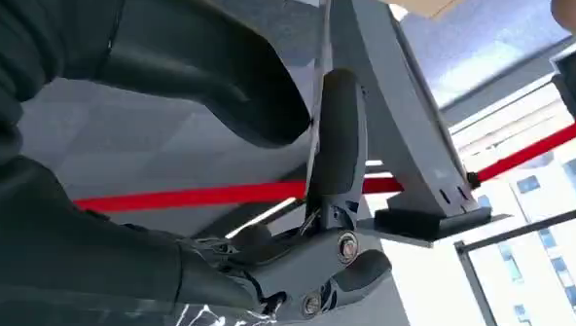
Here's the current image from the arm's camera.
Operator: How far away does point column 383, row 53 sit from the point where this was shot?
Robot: The depth is 141.5cm.
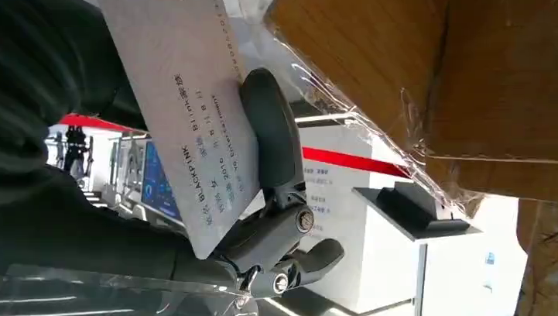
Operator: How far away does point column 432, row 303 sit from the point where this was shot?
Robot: The depth is 380.0cm.
